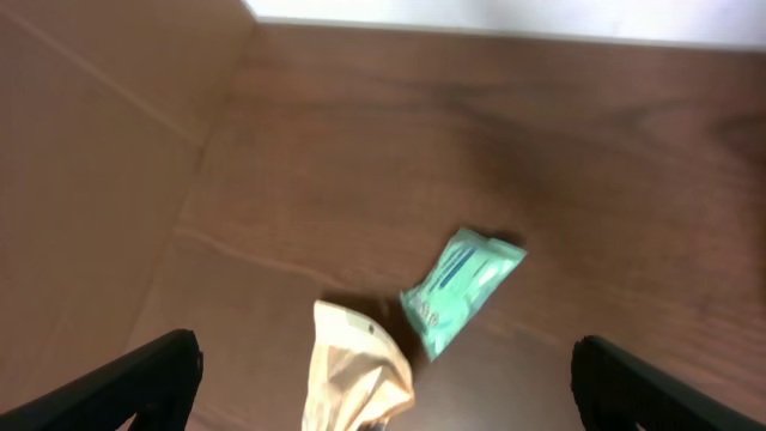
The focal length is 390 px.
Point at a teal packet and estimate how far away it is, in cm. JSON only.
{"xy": [480, 259], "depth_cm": 37.1}
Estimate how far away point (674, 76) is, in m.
0.42
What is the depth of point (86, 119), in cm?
40.3
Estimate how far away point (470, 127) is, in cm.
46.7
